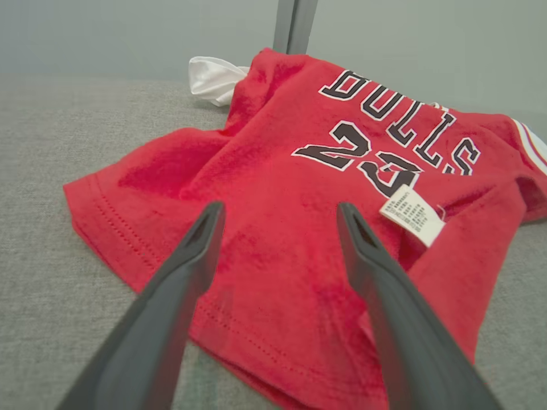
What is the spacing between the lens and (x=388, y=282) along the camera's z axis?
0.07 m

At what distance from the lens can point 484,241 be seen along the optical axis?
0.512 ft

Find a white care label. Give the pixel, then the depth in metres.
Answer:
[412,214], 0.152 metres

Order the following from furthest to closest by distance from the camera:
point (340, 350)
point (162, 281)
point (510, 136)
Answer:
1. point (510, 136)
2. point (340, 350)
3. point (162, 281)

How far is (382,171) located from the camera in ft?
0.67

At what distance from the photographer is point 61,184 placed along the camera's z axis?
17.2 cm

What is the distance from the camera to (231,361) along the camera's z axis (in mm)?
120

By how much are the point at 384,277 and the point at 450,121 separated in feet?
0.86

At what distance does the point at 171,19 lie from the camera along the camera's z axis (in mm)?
497

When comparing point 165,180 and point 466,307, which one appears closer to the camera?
point 466,307

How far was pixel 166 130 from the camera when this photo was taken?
0.23 metres

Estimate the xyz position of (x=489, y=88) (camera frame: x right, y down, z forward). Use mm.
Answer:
(603, -325, 742)

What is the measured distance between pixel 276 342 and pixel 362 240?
70mm

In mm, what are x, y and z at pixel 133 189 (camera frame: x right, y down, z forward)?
(-78, -8, 152)

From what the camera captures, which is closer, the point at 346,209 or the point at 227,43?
the point at 346,209

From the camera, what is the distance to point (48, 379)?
0.351 feet

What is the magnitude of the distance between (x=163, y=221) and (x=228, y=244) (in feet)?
0.12

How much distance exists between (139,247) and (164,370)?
87 millimetres
